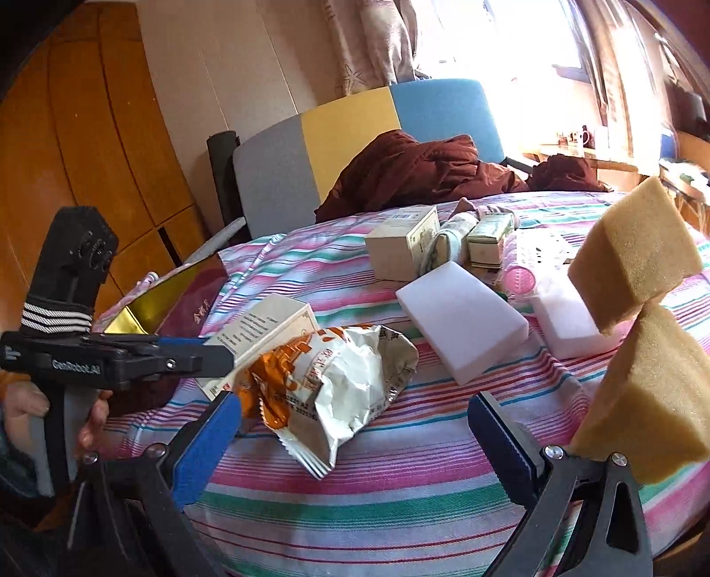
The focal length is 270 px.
the spot at (259, 438) depth estimate: 0.16 metres
the spot at (256, 456) → the pink ribbed cylinder @ (518, 279) length: 0.22 metres
depth of the pink ribbed cylinder @ (518, 279): 0.18 metres
closer to camera (the small green-printed packet @ (488, 239) vs the beige cardboard box @ (404, 244)): The small green-printed packet
distance camera to the crumpled orange-and-white foil snack bag @ (337, 391): 0.13 metres
farther one between the white rectangular foam block @ (462, 319) and the rolled pale cloth @ (448, 248): The rolled pale cloth
